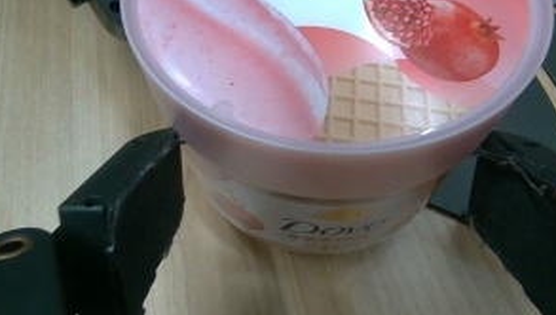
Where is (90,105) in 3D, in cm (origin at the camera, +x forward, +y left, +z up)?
(17.6, 8.0, 2.2)

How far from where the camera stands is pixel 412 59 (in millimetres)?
72

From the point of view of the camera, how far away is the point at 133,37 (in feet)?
0.246

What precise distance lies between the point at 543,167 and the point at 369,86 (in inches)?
1.45

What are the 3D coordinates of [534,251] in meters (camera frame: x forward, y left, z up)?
(0.076, -0.048, -0.017)

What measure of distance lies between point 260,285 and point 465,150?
92 millimetres

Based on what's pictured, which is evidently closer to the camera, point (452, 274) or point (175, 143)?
point (175, 143)

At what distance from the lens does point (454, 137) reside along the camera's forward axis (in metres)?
0.067

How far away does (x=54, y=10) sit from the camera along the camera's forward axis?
20.0 cm

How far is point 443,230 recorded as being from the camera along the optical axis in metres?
0.158

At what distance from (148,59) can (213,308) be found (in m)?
0.096

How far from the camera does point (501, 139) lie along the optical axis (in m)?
0.087

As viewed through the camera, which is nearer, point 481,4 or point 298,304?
point 481,4

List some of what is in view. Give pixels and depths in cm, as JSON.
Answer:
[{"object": "tub", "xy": [338, 50], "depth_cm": 7.3}]

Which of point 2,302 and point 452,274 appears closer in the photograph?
point 2,302

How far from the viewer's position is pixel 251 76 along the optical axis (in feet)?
0.232

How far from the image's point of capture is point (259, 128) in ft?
0.217
